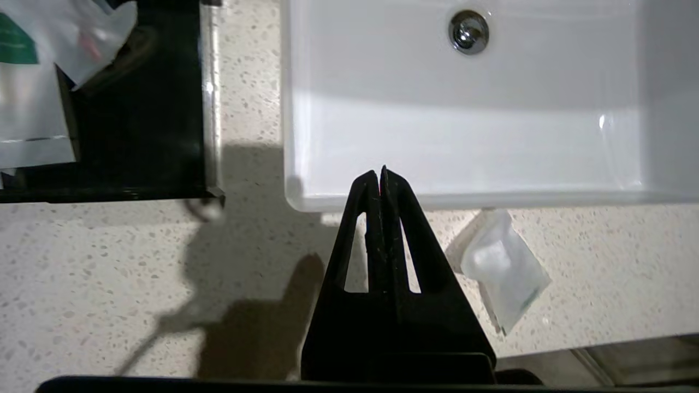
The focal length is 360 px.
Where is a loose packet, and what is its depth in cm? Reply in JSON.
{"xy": [505, 267], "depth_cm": 30.8}
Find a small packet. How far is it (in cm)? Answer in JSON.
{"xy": [93, 33], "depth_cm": 22.5}
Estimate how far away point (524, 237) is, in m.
0.31
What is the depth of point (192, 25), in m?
0.25
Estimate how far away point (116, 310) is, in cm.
24.4
